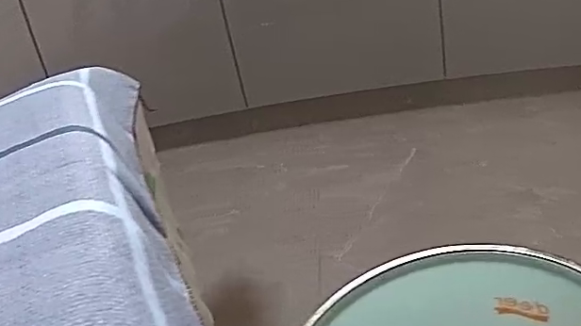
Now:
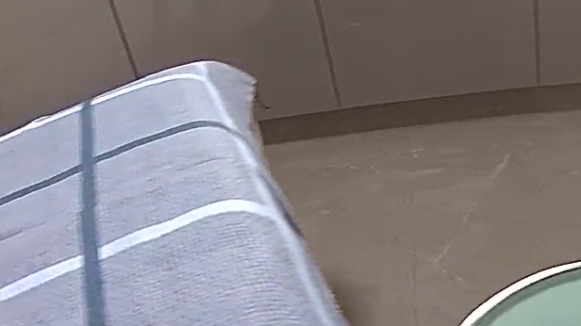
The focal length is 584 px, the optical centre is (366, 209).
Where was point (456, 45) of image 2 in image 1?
[361, 41]
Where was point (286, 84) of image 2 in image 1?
[194, 87]
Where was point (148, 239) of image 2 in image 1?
[6, 240]
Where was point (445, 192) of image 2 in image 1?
[352, 188]
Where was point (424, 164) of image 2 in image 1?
[332, 161]
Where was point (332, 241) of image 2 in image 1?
[240, 240]
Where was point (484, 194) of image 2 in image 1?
[390, 188]
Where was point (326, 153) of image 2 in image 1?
[236, 153]
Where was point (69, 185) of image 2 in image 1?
out of view
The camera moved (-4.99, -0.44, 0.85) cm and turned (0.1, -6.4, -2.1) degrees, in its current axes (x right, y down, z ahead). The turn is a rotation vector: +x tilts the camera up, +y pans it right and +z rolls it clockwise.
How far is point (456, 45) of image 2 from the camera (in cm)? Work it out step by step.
In image 1: (361, 41)
Lens distortion: too large to triangulate
Estimated depth ≈ 113.0 cm
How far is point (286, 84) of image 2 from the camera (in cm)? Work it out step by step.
In image 1: (194, 87)
Lens distortion: too large to triangulate
Estimated depth ≈ 119.7 cm
